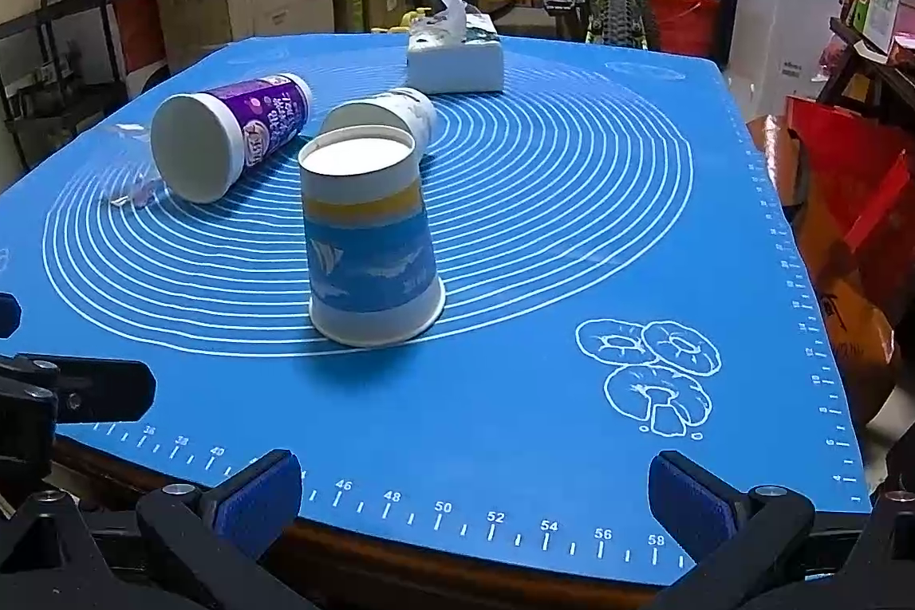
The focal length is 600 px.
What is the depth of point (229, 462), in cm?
21.7
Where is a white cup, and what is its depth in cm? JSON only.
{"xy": [368, 241], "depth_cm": 23.8}
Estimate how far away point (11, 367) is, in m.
0.103
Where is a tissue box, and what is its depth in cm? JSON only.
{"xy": [470, 64], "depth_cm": 50.1}
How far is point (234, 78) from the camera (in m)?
0.602
